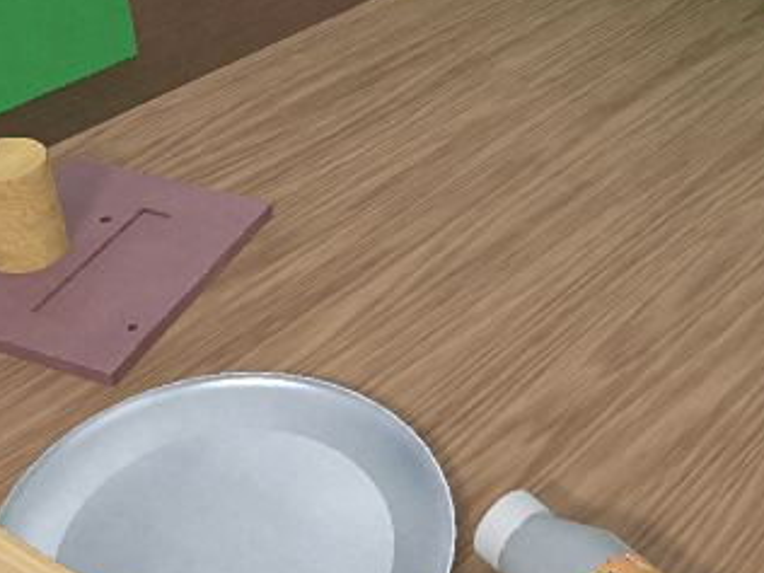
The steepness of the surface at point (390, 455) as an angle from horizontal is 21°.
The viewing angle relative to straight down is 52°.
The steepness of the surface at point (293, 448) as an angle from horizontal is 0°.
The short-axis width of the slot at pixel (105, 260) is 19 mm.
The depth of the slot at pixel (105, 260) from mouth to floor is 3 mm.
